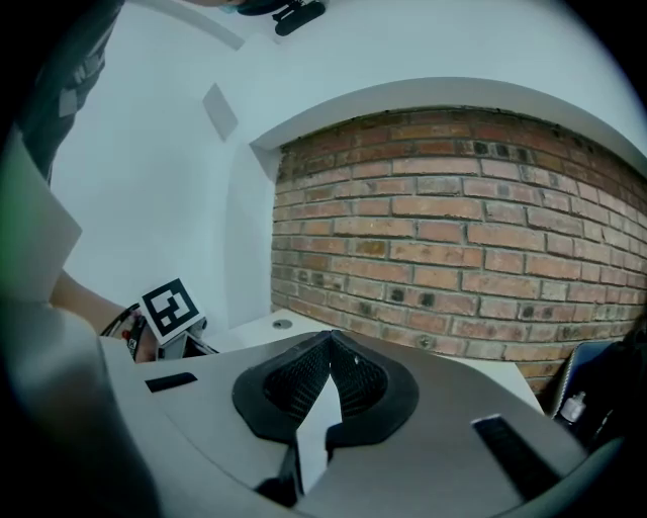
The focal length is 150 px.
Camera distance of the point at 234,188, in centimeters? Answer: It's roughly 49.0 cm from the lens.
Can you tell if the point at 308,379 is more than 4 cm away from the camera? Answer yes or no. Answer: Yes
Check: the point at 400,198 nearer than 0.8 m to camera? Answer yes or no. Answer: Yes
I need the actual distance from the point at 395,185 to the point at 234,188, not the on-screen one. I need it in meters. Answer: Looks like 0.548 m.
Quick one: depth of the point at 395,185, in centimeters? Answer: 37.8 cm, roughly.
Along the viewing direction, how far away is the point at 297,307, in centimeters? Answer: The camera is 56.9 cm from the point at 297,307.
